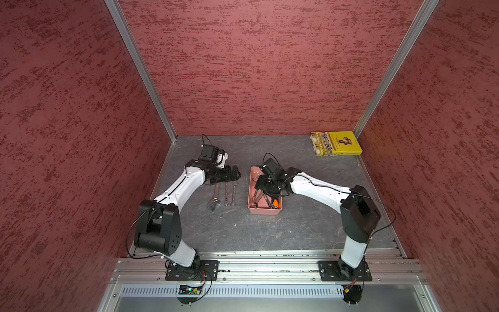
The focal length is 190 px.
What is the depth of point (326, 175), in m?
1.06
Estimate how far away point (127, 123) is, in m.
0.82
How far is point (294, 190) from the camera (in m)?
0.63
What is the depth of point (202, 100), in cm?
105.9
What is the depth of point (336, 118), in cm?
116.1
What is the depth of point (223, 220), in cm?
88.8
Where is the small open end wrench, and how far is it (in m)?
(233, 203), 0.940 m
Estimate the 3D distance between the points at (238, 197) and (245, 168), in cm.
17.9
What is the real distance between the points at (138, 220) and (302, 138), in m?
1.02
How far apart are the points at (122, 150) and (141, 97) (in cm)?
29.6
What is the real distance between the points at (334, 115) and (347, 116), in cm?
9.1
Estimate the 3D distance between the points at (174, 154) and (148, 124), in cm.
24.1
